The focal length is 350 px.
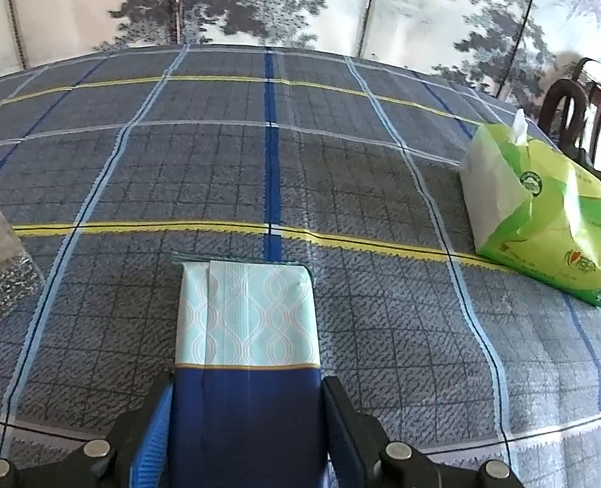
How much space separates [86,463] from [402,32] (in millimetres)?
1078

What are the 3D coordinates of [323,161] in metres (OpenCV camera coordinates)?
(0.016, -0.055, 0.227)

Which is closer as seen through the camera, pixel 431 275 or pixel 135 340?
pixel 135 340

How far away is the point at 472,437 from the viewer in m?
0.115

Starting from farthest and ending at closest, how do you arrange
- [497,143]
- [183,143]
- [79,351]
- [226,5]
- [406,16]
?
[406,16], [226,5], [183,143], [497,143], [79,351]

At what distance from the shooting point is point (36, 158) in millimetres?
196

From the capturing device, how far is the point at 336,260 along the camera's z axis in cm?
16.9

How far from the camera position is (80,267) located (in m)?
0.141

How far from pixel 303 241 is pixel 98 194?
0.393 ft

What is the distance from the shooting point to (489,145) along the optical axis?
19.6 centimetres

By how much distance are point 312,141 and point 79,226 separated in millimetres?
163

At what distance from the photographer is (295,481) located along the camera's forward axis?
0.082 m

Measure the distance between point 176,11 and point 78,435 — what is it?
906 mm

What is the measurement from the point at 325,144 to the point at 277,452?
20.6 cm

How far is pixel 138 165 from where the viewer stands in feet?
0.651

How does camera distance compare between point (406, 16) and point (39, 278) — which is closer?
point (39, 278)

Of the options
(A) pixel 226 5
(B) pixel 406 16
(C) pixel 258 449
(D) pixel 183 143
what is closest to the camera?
(C) pixel 258 449

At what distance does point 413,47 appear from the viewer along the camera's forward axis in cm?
87.0

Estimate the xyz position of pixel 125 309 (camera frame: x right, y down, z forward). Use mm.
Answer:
(-73, 26, 132)

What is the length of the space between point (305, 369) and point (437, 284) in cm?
9.5

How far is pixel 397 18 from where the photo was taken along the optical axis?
2.635 feet

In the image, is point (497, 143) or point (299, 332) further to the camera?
point (497, 143)

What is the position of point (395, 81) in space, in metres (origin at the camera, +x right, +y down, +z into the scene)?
(0.122, -0.203, 0.390)
